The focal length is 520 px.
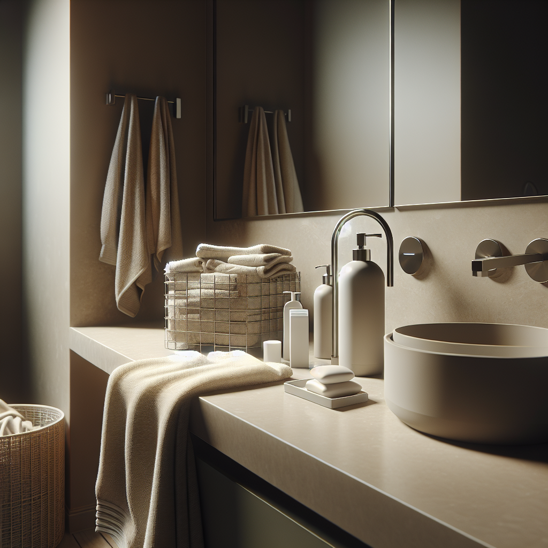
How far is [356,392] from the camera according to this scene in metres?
0.86

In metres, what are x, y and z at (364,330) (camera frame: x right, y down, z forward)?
(0.17, 0.11, 1.01)

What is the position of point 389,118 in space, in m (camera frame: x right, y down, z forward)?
(0.27, -0.36, 1.21)

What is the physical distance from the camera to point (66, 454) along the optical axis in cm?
190

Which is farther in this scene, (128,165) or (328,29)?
(128,165)

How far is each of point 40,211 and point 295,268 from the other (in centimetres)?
131

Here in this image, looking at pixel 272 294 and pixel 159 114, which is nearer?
pixel 272 294

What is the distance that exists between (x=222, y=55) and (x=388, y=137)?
3.10 ft

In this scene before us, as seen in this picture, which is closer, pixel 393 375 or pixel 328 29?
pixel 393 375

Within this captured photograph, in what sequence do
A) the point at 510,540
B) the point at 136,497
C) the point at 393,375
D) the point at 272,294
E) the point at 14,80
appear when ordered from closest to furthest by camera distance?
1. the point at 510,540
2. the point at 393,375
3. the point at 136,497
4. the point at 272,294
5. the point at 14,80

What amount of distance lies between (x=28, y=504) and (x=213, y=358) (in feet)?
3.48

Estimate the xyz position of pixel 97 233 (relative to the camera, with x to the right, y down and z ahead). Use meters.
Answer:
(-0.62, -0.14, 1.84)

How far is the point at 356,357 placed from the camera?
101cm

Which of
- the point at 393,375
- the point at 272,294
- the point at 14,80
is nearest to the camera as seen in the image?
the point at 393,375

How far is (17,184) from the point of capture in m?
2.46

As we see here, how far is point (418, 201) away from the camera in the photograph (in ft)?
3.76

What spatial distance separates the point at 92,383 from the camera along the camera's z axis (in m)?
1.90

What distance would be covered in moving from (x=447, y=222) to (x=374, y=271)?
8.4 inches

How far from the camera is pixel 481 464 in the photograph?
60cm

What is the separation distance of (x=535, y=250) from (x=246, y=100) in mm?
1139

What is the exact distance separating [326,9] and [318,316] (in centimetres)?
84

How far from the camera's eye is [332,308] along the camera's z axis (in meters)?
1.10

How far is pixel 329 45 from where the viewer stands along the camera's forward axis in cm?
138
